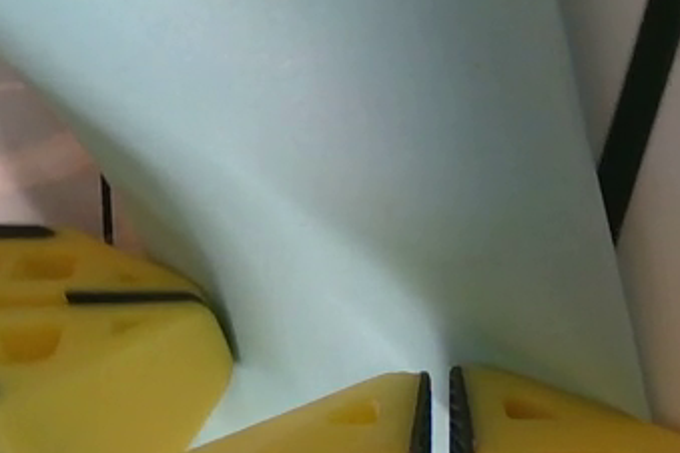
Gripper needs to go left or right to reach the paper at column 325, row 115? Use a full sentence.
To center on the paper at column 325, row 115, the arm must translate left.
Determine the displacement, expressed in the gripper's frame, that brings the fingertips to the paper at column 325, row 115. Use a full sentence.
Using the gripper's own axes, the move from the fingertips to the paper at column 325, row 115 is 1.3 cm to the left, 3.2 cm up and 1.3 cm forward.
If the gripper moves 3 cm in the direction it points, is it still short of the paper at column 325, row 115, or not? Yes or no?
no
